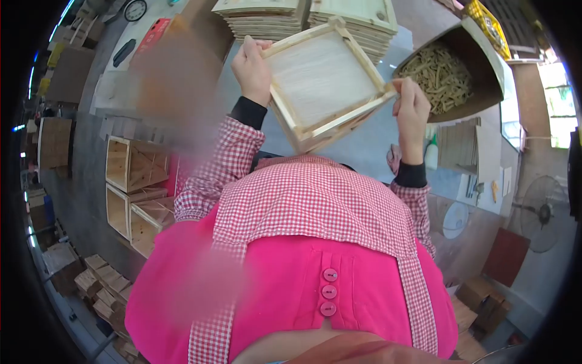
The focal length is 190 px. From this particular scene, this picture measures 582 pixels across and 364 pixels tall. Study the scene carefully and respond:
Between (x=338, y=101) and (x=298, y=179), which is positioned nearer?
(x=298, y=179)

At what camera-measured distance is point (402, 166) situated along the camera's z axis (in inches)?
12.54

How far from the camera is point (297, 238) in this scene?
0.162 m

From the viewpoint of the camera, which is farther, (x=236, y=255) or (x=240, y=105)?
(x=240, y=105)

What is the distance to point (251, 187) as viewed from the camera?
0.207m

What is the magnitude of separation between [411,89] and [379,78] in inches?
2.77

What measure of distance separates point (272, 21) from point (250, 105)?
1.215 ft

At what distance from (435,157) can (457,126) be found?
6.95 inches

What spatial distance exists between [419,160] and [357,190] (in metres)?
0.168

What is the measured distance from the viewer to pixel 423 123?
253 millimetres

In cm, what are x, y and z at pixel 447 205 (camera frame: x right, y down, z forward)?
(110.3, 23.1, 104.1)

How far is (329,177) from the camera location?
0.226 meters

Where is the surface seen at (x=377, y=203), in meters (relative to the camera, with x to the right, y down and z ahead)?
(0.096, 0.036, 0.209)

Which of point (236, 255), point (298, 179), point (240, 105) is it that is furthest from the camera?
point (240, 105)

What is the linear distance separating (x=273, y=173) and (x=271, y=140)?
0.389 meters

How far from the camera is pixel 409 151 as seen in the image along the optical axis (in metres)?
0.281

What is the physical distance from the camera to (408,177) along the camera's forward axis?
0.298 meters

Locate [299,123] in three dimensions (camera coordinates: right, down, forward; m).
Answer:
(0.002, -0.086, 0.314)

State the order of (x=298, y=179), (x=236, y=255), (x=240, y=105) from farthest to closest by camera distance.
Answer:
(x=240, y=105) → (x=298, y=179) → (x=236, y=255)

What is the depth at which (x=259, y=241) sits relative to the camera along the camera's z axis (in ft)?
0.516

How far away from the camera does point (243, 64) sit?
26.2 cm

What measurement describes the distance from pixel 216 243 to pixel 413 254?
0.214 meters
